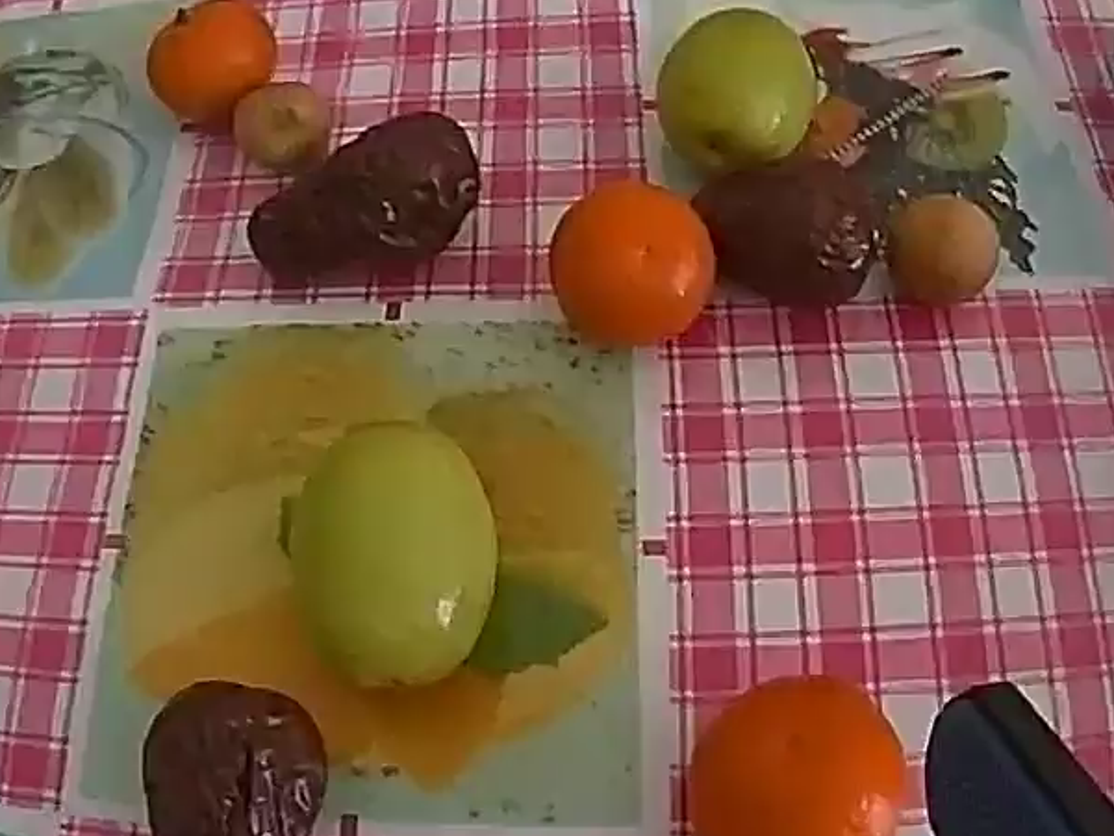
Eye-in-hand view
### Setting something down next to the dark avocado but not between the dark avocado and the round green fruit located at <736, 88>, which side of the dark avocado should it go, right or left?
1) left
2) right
1

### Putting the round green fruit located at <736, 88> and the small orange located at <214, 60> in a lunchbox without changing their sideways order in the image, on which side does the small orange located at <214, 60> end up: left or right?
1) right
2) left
2

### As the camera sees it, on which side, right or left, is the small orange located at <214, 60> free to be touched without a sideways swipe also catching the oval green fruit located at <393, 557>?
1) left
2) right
1

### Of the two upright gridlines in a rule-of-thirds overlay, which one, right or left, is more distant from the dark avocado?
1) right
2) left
1

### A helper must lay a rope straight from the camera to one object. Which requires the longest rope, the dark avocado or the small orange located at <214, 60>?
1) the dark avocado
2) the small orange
2

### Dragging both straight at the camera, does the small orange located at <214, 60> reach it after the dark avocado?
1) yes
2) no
1

